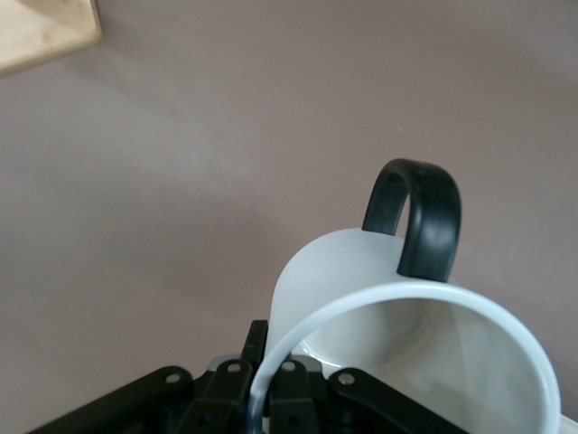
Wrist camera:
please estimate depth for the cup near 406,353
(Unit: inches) approx. 7 inches
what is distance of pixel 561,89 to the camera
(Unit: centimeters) approx. 36 centimeters
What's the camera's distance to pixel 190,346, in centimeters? approx. 40 centimeters
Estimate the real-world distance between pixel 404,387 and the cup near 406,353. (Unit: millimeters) approx. 17 millimeters
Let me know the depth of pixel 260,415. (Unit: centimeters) approx. 11 centimeters
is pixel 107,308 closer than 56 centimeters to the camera yes
